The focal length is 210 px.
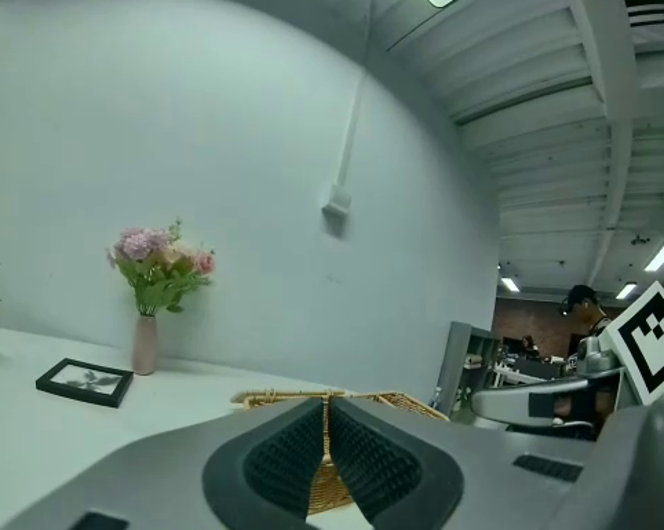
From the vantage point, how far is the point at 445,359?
3.952 feet

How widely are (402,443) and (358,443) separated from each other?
0.03 metres

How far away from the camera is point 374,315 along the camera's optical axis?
0.86 meters

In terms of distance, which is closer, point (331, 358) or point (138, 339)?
point (138, 339)

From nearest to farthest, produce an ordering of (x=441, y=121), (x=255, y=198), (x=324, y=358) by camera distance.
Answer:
1. (x=255, y=198)
2. (x=324, y=358)
3. (x=441, y=121)

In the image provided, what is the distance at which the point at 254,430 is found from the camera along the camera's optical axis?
6.1 cm

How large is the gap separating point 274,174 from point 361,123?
549mm

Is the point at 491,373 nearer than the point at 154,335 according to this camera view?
No

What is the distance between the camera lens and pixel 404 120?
3.648 feet

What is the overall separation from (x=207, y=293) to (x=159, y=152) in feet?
1.45

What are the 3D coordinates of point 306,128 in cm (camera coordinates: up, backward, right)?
(52.4, -73.9, -9.3)

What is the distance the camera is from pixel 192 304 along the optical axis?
0.50m

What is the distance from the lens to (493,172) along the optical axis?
6.507ft

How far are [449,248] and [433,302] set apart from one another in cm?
40.0

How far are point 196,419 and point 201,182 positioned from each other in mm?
592

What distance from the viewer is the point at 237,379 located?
1.497 feet

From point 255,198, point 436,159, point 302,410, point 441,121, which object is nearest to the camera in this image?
point 302,410

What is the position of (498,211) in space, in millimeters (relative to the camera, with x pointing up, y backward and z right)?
(688, -2093, 1933)

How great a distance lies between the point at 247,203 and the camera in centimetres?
60.6

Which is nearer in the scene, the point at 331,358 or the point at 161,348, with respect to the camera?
the point at 161,348

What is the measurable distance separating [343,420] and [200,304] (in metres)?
0.57

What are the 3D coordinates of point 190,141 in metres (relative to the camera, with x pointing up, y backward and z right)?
(0.385, -0.516, -0.411)

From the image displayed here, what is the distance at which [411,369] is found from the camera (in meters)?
1.01
